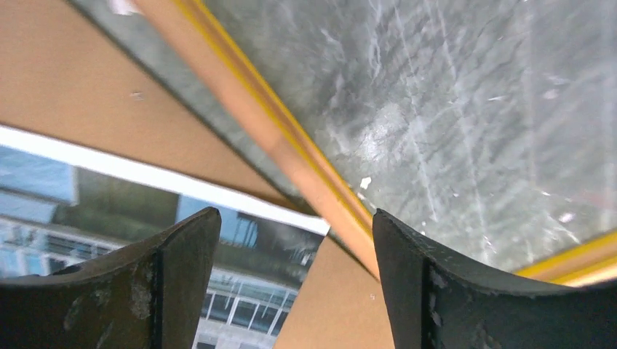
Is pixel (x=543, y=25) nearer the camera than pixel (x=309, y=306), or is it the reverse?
Pixel (x=543, y=25)

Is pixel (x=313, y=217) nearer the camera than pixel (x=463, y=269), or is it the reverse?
Pixel (x=463, y=269)

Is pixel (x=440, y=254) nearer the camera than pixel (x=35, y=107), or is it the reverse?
Pixel (x=440, y=254)

